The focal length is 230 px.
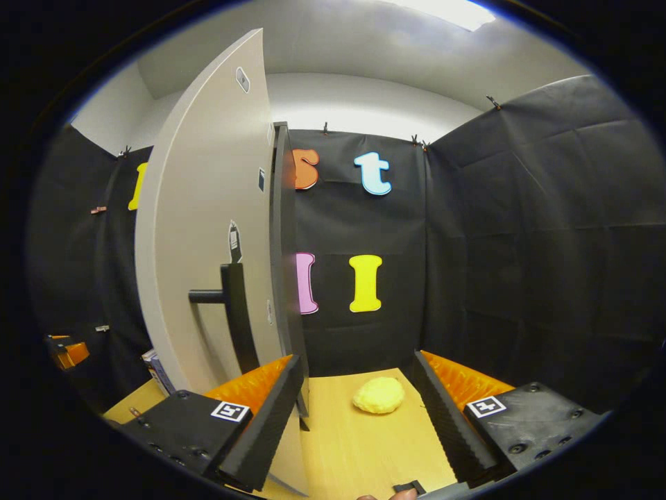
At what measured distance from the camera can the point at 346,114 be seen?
1.004m

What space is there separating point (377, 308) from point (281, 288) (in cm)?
65.3

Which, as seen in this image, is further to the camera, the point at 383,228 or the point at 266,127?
the point at 383,228

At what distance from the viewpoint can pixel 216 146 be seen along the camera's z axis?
17.3 centimetres

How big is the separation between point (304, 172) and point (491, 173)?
2.347 ft

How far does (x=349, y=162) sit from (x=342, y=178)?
9.7cm

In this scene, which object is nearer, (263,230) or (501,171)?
(263,230)

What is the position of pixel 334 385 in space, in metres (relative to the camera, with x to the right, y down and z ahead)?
(-0.007, 0.579, 0.705)

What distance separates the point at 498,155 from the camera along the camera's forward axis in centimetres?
51.4

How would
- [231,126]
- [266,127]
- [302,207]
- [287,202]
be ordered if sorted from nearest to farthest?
1. [231,126]
2. [266,127]
3. [287,202]
4. [302,207]

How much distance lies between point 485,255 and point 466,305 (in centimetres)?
23.0

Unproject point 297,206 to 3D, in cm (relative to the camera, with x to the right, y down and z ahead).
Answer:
(-14.4, -19.9, 88.3)

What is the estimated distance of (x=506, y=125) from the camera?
439 millimetres

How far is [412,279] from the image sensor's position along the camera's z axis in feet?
3.132

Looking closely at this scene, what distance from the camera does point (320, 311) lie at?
35.66 inches

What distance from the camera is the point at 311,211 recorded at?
2.942 feet

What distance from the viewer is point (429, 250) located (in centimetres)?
94.7
